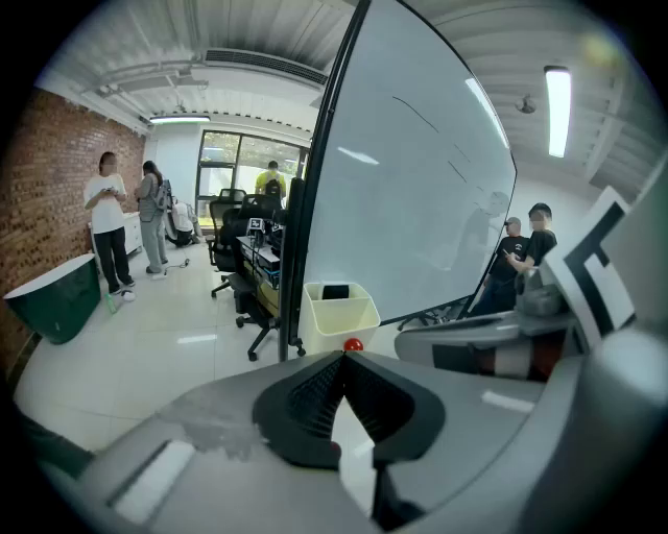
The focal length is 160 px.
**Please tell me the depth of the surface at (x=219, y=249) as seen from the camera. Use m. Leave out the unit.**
1.306

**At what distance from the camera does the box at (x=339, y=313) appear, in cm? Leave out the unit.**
28.3

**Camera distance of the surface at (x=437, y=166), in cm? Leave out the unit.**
28.1

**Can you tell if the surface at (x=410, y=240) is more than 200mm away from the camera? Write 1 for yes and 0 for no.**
1

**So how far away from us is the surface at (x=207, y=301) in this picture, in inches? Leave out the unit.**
52.2

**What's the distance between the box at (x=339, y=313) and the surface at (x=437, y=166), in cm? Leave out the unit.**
38.4

